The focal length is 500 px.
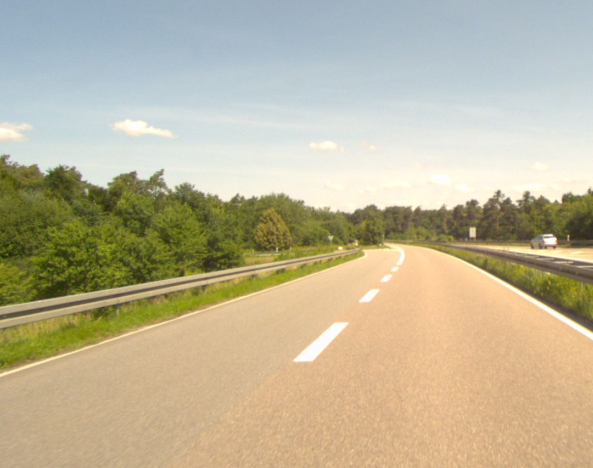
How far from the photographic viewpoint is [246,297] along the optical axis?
1611cm

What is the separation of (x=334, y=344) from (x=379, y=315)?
2766 millimetres

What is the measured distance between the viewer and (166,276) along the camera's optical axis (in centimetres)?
4702

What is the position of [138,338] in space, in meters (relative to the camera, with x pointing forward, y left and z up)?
(10.47, 2.72, -1.96)

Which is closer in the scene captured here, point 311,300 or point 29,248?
point 311,300

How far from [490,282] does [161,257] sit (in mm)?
34853

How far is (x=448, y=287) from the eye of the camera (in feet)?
49.2

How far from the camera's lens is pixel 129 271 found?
1826 inches

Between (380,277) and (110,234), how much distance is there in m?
29.1

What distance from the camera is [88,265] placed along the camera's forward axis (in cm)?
4147

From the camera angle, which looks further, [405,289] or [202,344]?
[405,289]

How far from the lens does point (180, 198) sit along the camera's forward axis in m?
60.0

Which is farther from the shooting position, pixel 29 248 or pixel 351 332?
pixel 29 248

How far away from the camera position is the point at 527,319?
8.74 metres

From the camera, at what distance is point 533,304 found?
10432 millimetres

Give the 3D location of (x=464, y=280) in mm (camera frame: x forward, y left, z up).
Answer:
(17007, -6062, -1686)

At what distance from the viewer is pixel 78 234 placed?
41961 mm

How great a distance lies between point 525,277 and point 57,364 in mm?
12491

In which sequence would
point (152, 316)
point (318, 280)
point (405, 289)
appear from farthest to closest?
point (318, 280)
point (405, 289)
point (152, 316)

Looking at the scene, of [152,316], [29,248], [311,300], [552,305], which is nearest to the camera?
[552,305]

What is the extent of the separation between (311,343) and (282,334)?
4.33ft

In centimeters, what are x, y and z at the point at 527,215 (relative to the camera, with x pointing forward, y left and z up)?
(6965, -3496, 283)

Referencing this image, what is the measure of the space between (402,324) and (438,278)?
9924mm
